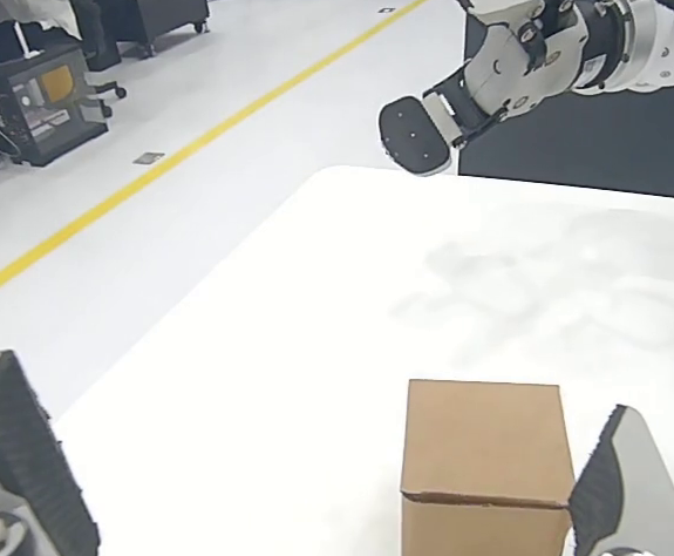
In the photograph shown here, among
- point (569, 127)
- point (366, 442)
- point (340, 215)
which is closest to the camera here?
point (366, 442)

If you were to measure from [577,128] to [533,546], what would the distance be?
1.060 metres

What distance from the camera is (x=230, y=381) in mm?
451

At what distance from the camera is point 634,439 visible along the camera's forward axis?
0.102 metres

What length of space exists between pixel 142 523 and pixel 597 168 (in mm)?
1110

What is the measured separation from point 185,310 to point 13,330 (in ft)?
4.698

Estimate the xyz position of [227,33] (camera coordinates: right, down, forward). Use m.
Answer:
(-0.873, -1.929, 4.783)

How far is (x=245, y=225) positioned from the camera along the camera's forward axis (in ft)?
6.832

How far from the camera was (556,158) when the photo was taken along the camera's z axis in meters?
1.205

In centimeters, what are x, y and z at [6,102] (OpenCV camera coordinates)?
(-155.3, -82.6, 269.5)

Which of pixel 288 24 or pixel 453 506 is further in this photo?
pixel 288 24

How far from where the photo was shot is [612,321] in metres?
0.461

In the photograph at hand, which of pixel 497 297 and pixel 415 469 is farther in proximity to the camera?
pixel 497 297

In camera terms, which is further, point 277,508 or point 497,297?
point 497,297

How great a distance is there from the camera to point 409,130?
41.7 cm

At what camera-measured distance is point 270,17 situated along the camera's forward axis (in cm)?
508.8

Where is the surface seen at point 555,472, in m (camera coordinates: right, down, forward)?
(0.100, 0.087, 0.247)

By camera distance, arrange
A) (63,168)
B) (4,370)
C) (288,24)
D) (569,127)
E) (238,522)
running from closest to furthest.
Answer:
(4,370) → (238,522) → (569,127) → (63,168) → (288,24)

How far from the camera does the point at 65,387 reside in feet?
4.700

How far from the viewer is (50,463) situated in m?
0.091

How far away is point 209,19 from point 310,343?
5456 mm

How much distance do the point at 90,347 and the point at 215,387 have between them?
4.200ft

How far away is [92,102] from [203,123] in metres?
0.641
